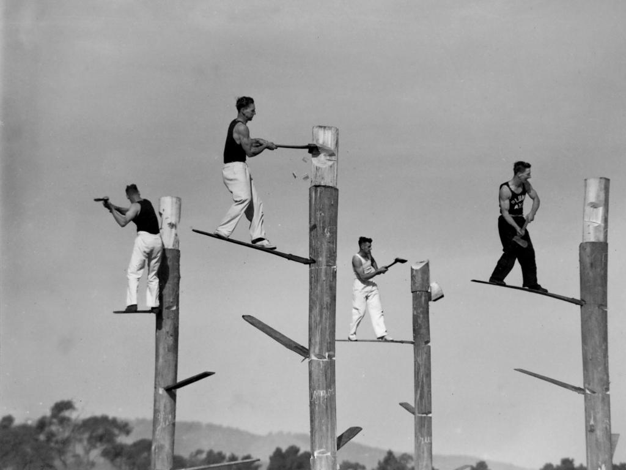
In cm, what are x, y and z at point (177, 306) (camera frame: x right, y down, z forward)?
(-180, 95, 1436)

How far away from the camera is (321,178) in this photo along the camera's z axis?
11.4m

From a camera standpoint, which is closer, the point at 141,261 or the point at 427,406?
the point at 141,261

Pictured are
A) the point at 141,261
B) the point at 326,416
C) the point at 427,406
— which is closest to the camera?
the point at 326,416

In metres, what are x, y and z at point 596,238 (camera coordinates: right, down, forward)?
(3.66, 0.04, 13.95)

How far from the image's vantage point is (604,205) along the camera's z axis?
1409 cm

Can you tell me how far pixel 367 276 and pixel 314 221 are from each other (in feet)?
21.0

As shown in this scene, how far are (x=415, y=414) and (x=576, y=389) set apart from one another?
4.52m

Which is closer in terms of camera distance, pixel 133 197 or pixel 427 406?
pixel 133 197

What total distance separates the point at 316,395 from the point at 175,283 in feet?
12.7

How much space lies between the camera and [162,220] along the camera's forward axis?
47.6 ft

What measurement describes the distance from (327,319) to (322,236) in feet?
2.83

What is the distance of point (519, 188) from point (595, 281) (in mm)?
1519

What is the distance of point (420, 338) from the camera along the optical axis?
17656 millimetres

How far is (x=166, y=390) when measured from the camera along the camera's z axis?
14.1 m

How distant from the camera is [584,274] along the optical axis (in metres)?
13.9

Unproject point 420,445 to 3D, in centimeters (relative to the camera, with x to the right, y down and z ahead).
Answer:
(177, 345, 1770)

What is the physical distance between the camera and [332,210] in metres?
11.4

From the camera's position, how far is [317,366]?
36.3 ft

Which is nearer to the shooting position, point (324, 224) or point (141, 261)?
point (324, 224)

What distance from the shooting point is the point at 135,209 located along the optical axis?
13688 mm

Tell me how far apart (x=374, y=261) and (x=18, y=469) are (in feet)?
71.9

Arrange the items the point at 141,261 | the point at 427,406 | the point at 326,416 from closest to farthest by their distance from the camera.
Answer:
the point at 326,416, the point at 141,261, the point at 427,406
